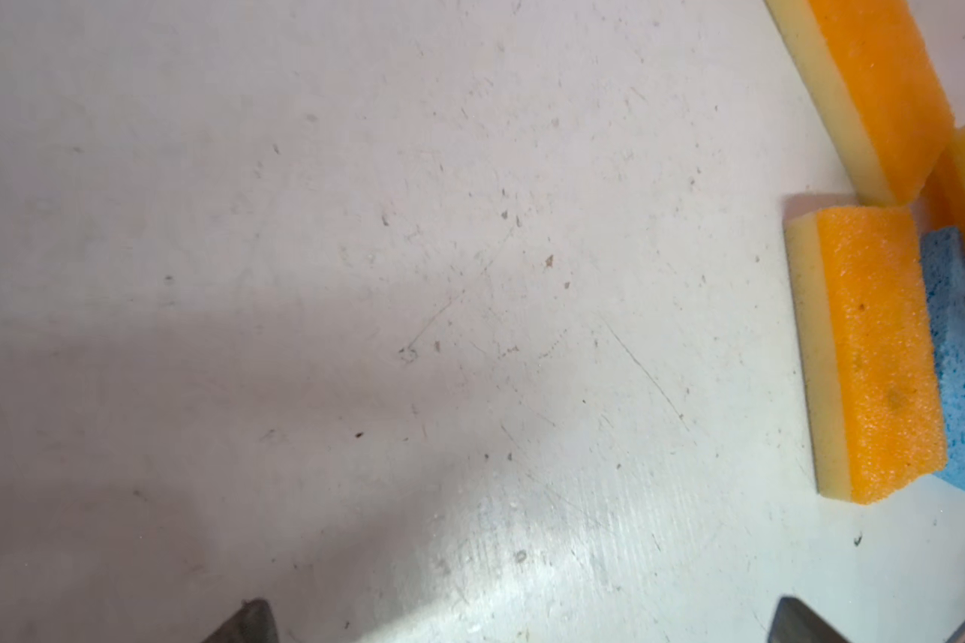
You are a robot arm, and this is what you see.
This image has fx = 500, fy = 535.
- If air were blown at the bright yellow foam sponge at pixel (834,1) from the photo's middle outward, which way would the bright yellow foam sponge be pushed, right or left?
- Right.
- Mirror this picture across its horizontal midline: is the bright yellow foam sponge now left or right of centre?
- Right.
